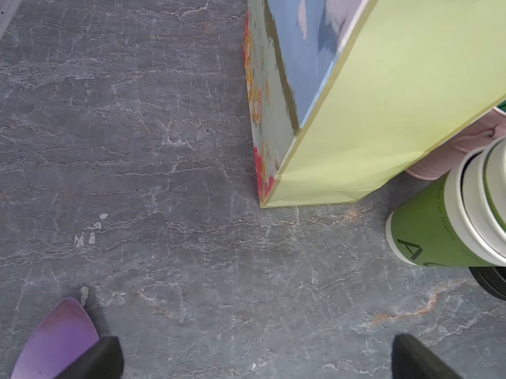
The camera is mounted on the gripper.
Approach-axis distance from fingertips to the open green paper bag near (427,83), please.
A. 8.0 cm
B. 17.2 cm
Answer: A. 8.0 cm
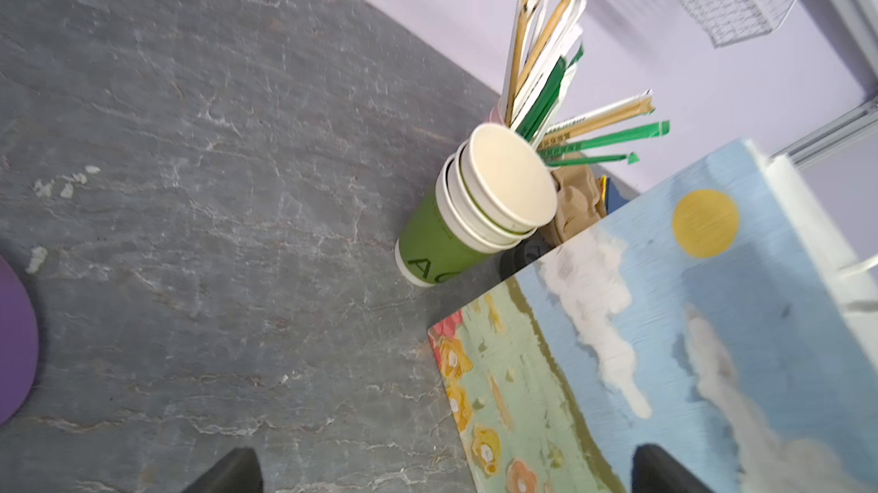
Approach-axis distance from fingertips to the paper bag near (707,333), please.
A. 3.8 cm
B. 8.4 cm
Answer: B. 8.4 cm
